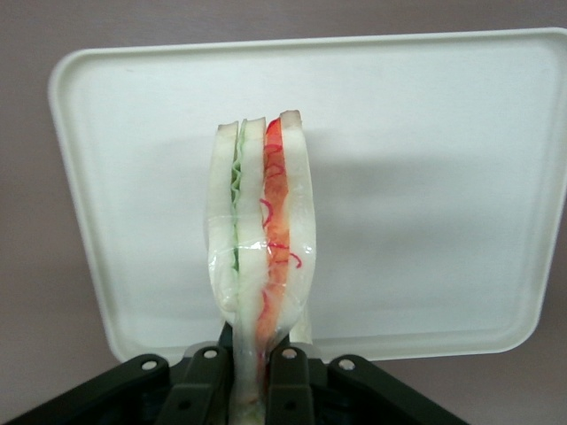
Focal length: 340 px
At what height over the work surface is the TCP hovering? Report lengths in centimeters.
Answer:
around 12.4 centimetres
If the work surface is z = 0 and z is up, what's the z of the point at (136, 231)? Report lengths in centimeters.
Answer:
around 0.0 centimetres
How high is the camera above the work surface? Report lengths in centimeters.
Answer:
around 26.4 centimetres
